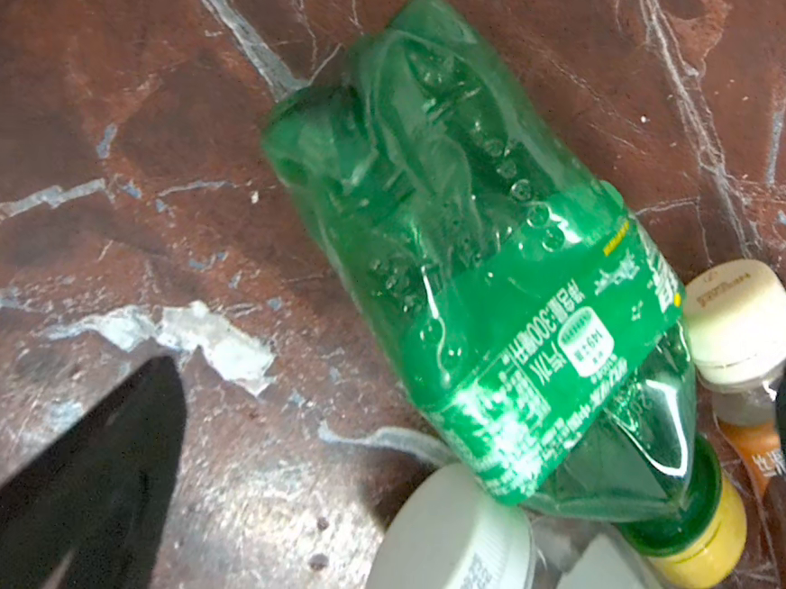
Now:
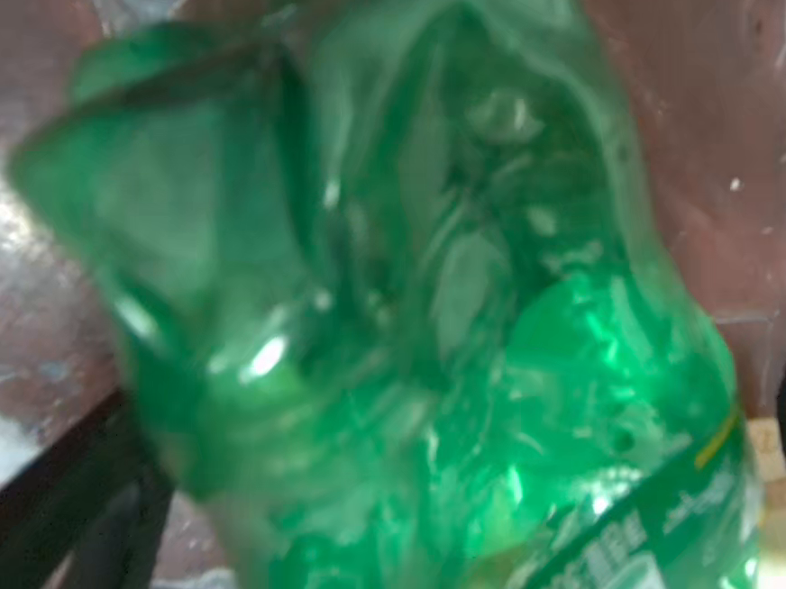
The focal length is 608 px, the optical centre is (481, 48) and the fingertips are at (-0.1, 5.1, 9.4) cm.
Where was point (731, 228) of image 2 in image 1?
[649, 147]
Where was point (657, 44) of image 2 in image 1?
[569, 46]
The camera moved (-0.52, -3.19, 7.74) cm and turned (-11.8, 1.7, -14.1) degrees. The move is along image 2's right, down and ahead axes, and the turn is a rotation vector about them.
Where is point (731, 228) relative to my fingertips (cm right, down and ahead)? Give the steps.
In image 1: (649, 147)
Lens distortion: small
Without the rotation = (649, 147) rotated by (11.8, -1.7, 14.1) degrees = (614, 57)
Parallax in y = 57 - 228 = -171 px
Pixels from centre = 57 - 48 = 9 px
Depth = (focal length * move down - pixels from centre * move ahead) / parallax = (608 * (-3.19) - 9 * 7.74) / (-171) = (-1939.52 - 69.66) / (-171) = -2009.18 / (-171) = 11.7 cm
Right of the camera: about 4.9 cm
Down from the camera: about 3.3 cm
Offset = (right, down, depth) - fingertips = (4.9, 3.3, 11.7) - (-0.1, 5.1, 9.4) = (5.0, -1.8, 2.3) cm
Between the fingers? no
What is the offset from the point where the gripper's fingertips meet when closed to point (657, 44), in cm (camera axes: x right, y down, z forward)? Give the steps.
In image 1: (569, 46)
Lens distortion: small
Without the rotation = (569, 46) rotated by (11.8, -1.7, 14.1) degrees = (566, -60)
Parallax in y = -60 - 44 = -104 px
Pixels from centre = -60 - 48 = -108 px
Depth = (focal length * move down - pixels from centre * move ahead) / parallax = (608 * (-3.19) - (-108) * 7.74) / (-104) = (-1939.52 - (-835.92)) / (-104) = -1103.6 / (-104) = 10.6 cm
Right of the camera = (x - centre x) * depth / focal length = (657 - 481) * 10.6 / 608 = 3.1 cm
Down from the camera = (y - centre y) * depth / focal length = (44 - 48) * 10.6 / 608 = -0.1 cm
Offset = (right, down, depth) - fingertips = (3.1, -0.1, 10.6) - (-0.1, 5.1, 9.4) = (3.2, -5.2, 1.2) cm
Between the fingers? no
